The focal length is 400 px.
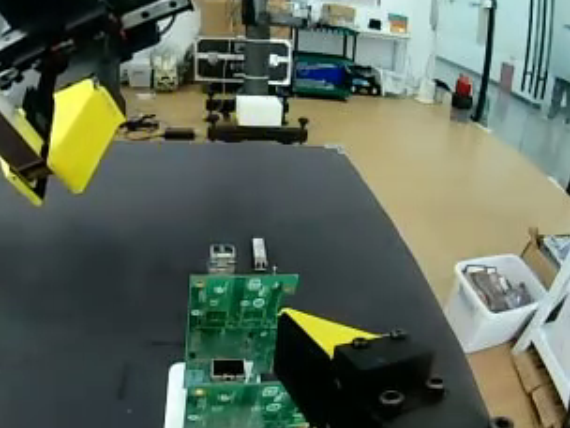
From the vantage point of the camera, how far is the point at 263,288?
0.777ft

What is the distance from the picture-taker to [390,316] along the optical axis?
1.403 feet

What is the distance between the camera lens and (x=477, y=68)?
381.8 cm

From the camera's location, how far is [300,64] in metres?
3.71

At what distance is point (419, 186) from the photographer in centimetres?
243.9

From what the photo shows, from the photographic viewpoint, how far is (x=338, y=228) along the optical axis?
567mm

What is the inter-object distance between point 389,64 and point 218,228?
4.41 m

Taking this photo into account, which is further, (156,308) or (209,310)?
(156,308)

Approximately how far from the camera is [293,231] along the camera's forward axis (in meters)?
0.54

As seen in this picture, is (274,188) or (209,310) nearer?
(209,310)

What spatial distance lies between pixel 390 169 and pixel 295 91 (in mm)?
1548

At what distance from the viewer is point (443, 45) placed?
167.80 inches

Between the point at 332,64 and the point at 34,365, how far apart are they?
154.73 inches

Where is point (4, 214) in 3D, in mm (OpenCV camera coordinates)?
(-394, 9, 462)

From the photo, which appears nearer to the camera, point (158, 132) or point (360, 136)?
point (158, 132)

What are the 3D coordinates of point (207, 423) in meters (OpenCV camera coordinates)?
(-0.031, 0.107, 0.180)

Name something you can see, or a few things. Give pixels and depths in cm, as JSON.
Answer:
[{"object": "green circuit boards", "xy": [233, 336], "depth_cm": 25.5}]

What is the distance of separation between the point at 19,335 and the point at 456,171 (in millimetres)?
2888
